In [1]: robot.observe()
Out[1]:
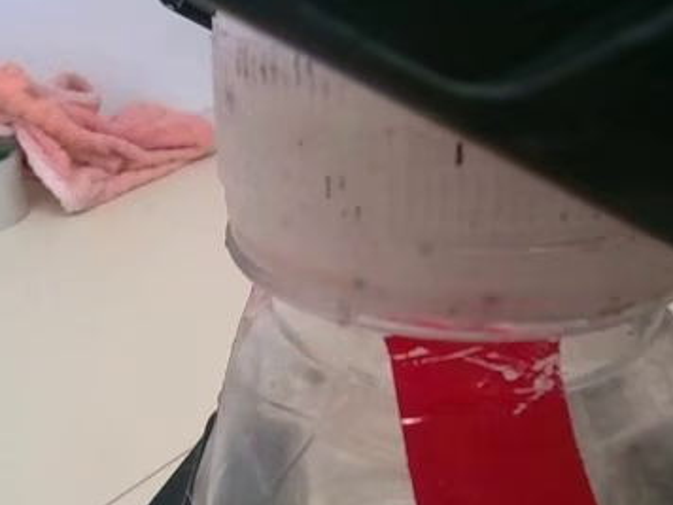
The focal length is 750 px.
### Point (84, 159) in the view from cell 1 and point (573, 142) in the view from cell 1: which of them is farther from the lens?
Point (84, 159) in the view from cell 1.

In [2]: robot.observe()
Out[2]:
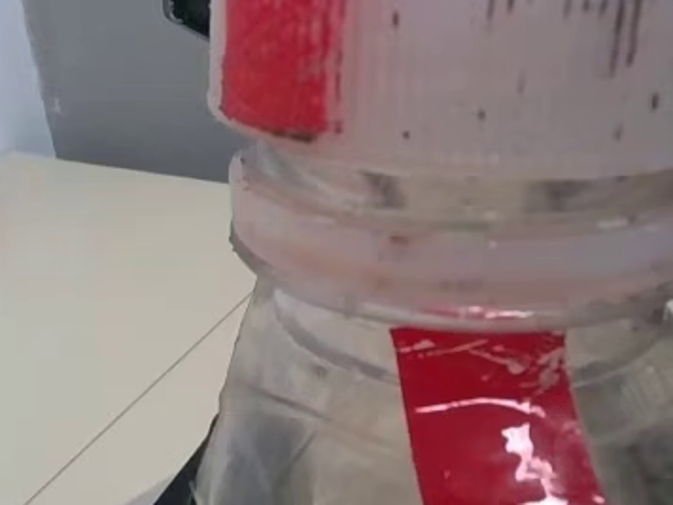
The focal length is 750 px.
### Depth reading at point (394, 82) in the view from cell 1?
6.4 centimetres.

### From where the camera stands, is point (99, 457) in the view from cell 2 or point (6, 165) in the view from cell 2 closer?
Point (99, 457) in the view from cell 2.

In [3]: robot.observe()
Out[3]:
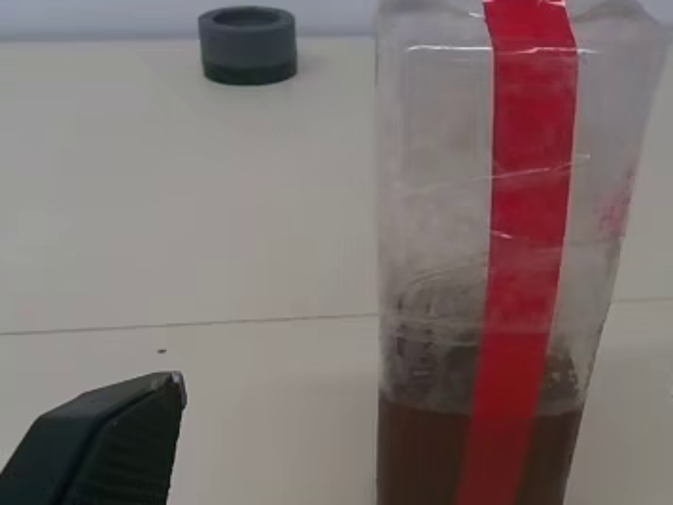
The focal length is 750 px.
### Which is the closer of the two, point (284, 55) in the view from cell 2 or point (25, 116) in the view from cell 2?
Point (284, 55) in the view from cell 2.

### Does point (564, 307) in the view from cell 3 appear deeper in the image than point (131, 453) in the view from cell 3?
Yes.

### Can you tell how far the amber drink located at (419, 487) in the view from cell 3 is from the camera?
15.6 centimetres.

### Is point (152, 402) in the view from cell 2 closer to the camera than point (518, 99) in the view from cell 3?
No.

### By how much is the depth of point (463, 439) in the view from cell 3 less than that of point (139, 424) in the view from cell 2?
24.4 centimetres.

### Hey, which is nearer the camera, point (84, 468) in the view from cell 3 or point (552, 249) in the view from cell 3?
Point (84, 468) in the view from cell 3.

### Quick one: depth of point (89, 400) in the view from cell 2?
41.2 centimetres.

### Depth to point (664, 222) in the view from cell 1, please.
6.3 centimetres.

